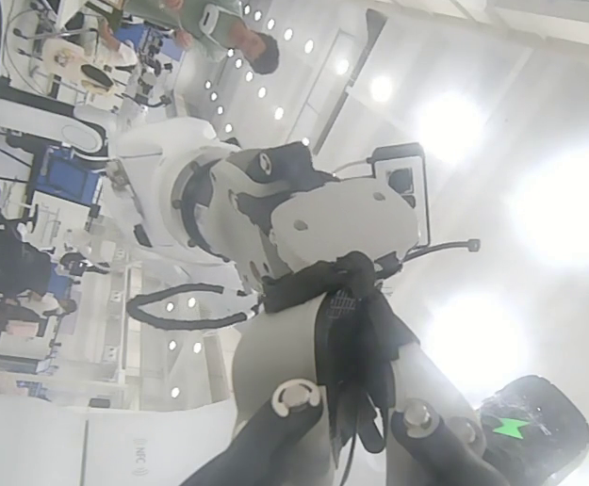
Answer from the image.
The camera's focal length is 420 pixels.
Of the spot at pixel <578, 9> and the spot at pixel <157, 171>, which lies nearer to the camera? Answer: The spot at pixel <157, 171> is closest.
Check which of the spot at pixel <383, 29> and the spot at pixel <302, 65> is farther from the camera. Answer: the spot at pixel <302, 65>
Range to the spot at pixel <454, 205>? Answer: Roughly 11.4 feet.
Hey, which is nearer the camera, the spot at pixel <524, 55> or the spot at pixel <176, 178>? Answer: The spot at pixel <176, 178> sits closer.
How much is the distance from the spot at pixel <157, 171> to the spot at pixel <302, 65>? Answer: roughly 22.7 feet
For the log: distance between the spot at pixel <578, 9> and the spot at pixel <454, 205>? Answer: I get 4.9 feet.
